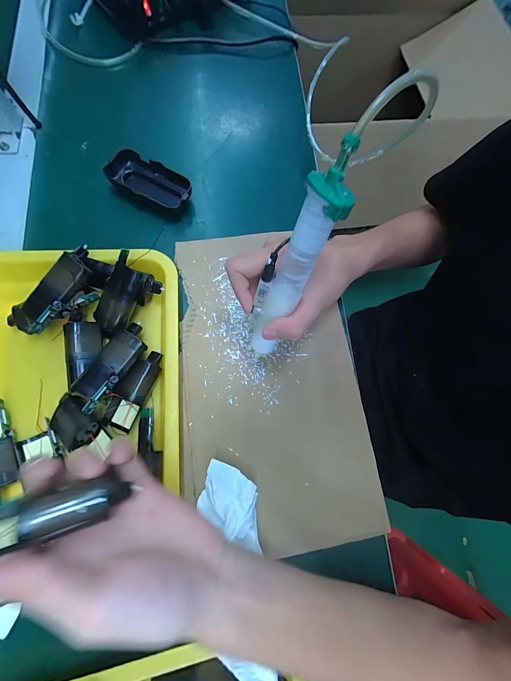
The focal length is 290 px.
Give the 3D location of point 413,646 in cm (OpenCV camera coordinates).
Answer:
(12.0, 23.3, 21.7)

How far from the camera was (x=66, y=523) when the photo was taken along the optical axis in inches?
6.18

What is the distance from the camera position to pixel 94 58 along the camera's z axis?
1.483 ft

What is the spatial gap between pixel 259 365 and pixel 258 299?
0.339 feet

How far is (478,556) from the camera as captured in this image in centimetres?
100.9

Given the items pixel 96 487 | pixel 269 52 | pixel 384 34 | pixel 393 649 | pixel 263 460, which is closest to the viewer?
pixel 96 487

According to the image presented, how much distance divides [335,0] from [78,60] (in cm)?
69.7

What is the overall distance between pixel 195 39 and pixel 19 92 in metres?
0.370

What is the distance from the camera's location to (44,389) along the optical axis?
0.312 meters

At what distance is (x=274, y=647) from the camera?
0.169m

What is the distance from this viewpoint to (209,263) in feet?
1.203

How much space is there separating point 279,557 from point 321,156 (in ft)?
1.550

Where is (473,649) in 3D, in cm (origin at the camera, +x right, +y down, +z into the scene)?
(16.6, 23.6, 21.7)

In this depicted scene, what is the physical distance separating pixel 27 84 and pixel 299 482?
2.761 feet

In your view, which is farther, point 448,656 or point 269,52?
point 269,52

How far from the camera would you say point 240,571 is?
18.3cm

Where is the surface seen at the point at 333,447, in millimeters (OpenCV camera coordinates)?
(87, 118, 315)

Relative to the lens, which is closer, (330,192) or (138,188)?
(330,192)

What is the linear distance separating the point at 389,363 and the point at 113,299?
35.4 cm

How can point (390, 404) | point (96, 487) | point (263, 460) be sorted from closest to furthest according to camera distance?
point (96, 487), point (263, 460), point (390, 404)

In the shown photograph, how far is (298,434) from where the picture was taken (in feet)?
1.046

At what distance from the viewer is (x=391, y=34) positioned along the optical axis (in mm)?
774

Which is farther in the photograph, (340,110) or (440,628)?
(340,110)
